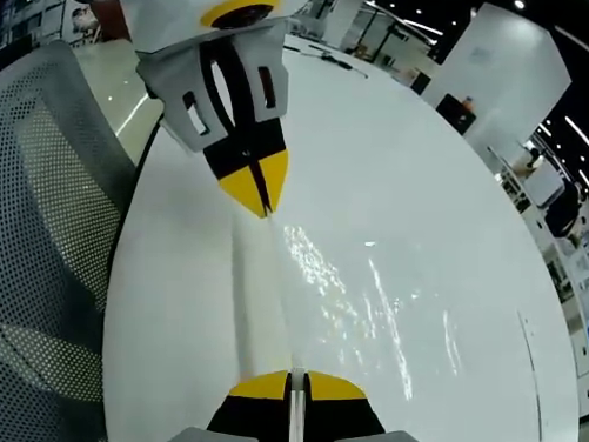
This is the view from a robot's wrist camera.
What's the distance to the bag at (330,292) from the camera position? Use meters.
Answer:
The estimated depth of the bag at (330,292) from the camera is 0.201 m.
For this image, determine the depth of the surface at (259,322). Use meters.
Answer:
The depth of the surface at (259,322) is 0.164 m.
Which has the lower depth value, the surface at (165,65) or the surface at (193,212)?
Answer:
The nearer to the camera, of the surface at (165,65) and the surface at (193,212), is the surface at (165,65).
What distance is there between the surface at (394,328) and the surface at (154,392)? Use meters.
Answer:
The surface at (154,392) lies at a distance from the surface at (394,328) of about 0.202 m.
